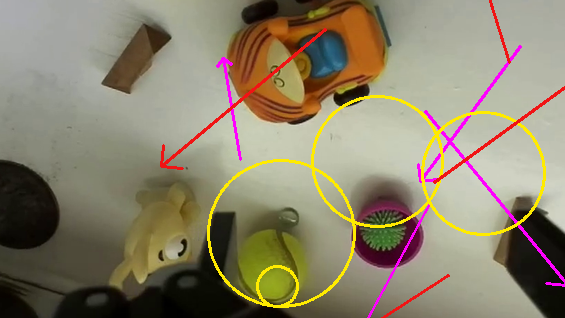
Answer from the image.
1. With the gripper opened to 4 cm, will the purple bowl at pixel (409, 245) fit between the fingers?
no
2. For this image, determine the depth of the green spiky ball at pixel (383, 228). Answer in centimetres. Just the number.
44.4
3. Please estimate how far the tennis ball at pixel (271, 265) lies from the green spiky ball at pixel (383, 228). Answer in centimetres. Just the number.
10.3
